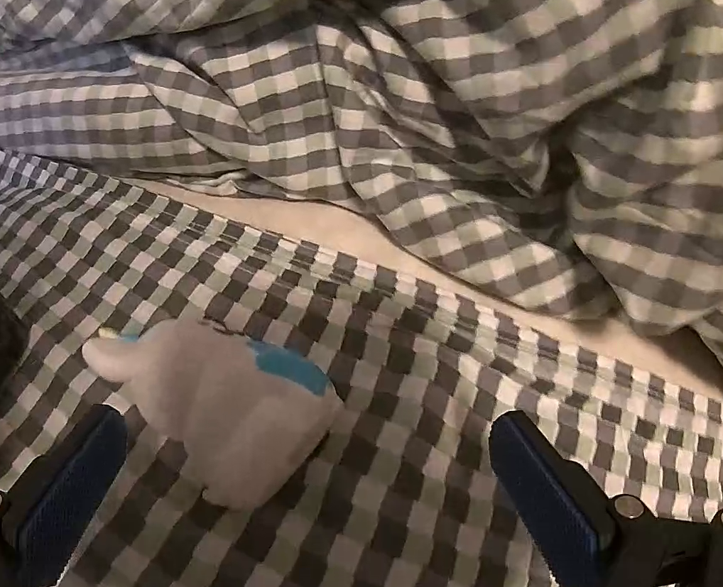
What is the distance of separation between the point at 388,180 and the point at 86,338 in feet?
0.488

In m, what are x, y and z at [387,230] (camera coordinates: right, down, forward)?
(0.013, -0.031, 0.215)

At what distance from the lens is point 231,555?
11.1cm

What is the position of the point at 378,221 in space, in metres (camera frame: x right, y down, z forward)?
(0.009, -0.036, 0.219)

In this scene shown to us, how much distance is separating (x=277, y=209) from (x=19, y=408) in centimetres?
15.4

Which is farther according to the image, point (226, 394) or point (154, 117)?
point (154, 117)

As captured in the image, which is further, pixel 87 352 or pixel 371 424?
pixel 371 424

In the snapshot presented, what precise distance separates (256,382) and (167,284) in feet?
0.300

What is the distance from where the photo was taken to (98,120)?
19.9 centimetres

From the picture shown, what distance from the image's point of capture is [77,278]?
0.168m

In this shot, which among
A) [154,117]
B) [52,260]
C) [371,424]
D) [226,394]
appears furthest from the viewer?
[154,117]

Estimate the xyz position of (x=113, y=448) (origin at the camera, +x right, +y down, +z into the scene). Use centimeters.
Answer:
(-6.1, 4.0, 9.2)

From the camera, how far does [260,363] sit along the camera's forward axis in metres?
0.111

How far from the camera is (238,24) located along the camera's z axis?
172mm

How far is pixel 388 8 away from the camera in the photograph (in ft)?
0.517

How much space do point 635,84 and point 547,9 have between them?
0.039m

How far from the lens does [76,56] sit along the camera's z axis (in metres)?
0.200

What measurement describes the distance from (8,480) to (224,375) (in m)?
0.099

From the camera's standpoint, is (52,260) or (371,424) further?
(52,260)

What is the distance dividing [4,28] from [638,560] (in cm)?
35.7

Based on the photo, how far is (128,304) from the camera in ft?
0.539

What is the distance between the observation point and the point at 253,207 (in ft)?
0.714

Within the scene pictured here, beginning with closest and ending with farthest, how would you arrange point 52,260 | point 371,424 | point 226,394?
1. point 226,394
2. point 371,424
3. point 52,260
